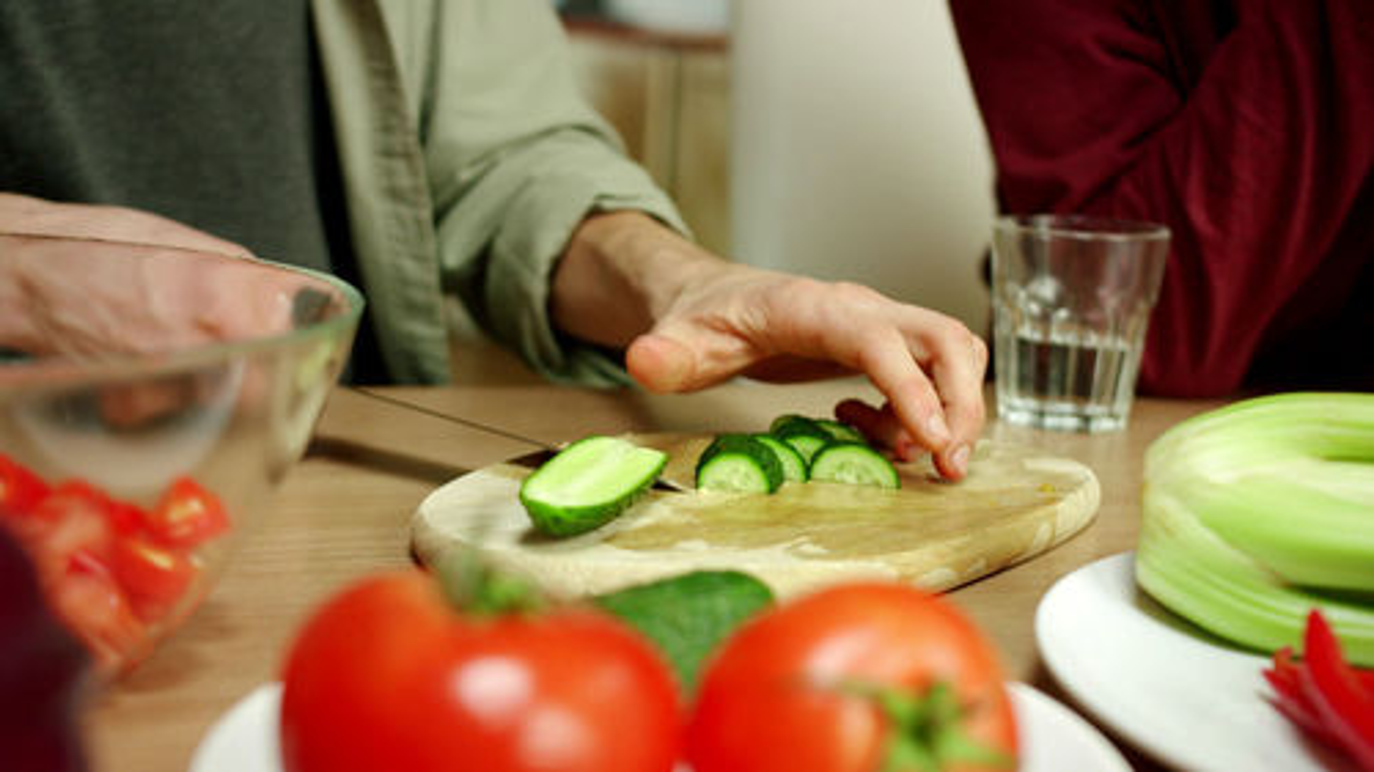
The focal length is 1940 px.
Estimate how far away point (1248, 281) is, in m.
1.129
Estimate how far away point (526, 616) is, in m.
0.470
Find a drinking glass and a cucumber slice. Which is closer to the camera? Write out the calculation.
Drinking glass: pixel (1073, 317), depth: about 99.8 cm
Cucumber slice: pixel (589, 484), depth: about 73.1 cm
Depths: 73.1 < 99.8
Answer: cucumber slice
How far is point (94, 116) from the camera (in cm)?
101.0
